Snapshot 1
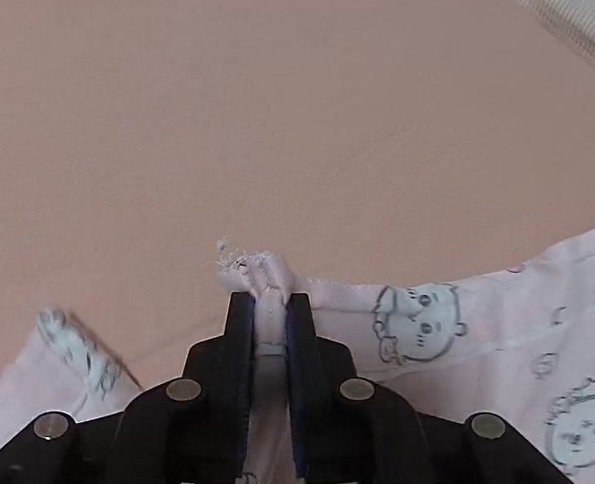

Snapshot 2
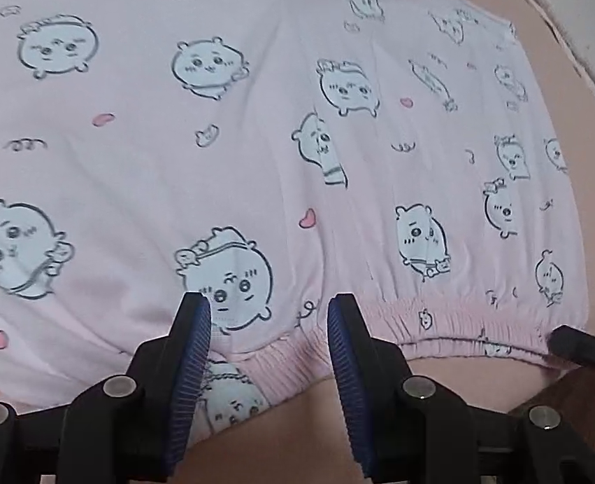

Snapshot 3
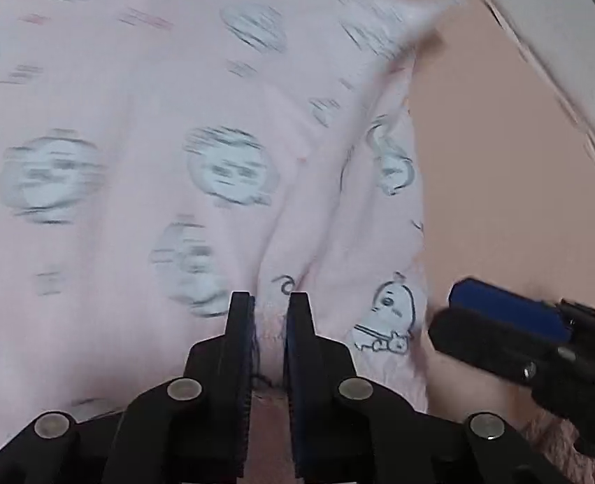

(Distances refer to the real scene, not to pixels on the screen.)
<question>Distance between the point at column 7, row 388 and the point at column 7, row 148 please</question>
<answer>10.0 cm</answer>
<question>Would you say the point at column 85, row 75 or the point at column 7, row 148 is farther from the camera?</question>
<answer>the point at column 85, row 75</answer>
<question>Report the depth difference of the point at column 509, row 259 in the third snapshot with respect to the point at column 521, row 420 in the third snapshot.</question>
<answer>4.4 cm</answer>
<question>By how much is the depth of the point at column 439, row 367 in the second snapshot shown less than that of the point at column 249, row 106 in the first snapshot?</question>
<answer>3.9 cm</answer>
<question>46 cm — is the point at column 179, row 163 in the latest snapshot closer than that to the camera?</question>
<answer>yes</answer>
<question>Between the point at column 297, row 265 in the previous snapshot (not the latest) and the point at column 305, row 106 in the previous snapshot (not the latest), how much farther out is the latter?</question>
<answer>3.5 cm</answer>
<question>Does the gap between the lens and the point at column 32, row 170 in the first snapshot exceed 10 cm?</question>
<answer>yes</answer>
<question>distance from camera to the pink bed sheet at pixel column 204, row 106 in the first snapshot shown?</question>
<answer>23.5 cm</answer>
